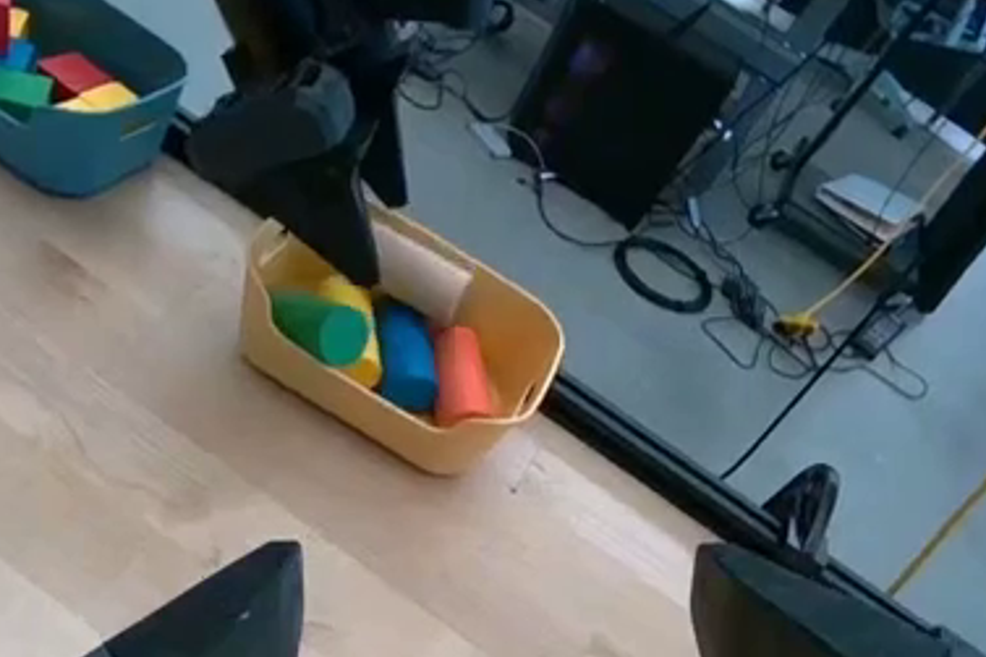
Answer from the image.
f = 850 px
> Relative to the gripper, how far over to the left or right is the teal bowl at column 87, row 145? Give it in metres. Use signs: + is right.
-0.176
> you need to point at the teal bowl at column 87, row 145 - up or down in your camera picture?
up
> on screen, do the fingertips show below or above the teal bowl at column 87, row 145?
below
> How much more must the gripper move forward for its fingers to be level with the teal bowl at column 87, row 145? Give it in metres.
0.342
